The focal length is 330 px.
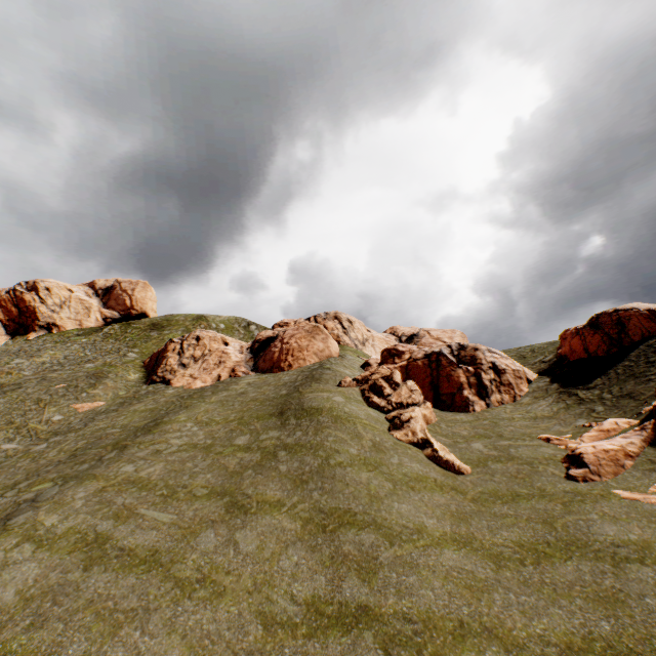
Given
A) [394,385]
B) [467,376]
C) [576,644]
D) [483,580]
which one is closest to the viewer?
[576,644]

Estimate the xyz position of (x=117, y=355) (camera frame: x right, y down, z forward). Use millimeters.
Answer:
(-29280, 3776, 45594)

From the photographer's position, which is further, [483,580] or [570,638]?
[483,580]

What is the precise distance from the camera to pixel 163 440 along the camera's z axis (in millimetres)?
18516

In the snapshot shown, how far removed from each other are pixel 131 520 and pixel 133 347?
1667 inches

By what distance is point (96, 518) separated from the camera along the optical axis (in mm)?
12242

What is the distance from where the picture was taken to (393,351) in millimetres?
31297

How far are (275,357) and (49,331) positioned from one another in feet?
160

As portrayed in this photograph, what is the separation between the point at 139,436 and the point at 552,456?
22.4m

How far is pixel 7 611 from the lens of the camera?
8.75 m

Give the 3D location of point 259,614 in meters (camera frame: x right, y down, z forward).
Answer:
(-1.79, 7.51, 8.60)

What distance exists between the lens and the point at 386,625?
8039 millimetres

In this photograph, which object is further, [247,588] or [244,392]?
[244,392]

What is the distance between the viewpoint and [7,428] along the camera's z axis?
2494cm

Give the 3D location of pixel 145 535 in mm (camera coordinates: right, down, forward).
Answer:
(-6306, 7154, 11305)

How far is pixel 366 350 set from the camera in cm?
5669

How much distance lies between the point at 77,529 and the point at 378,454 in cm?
1208

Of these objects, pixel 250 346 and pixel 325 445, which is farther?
pixel 250 346

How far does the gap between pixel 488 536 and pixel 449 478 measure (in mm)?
3735

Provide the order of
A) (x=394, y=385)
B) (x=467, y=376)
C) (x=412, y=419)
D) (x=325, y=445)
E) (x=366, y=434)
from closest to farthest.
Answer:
1. (x=325, y=445)
2. (x=366, y=434)
3. (x=412, y=419)
4. (x=394, y=385)
5. (x=467, y=376)

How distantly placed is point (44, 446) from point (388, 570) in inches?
930

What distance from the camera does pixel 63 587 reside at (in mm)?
9398

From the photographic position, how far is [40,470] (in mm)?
17500
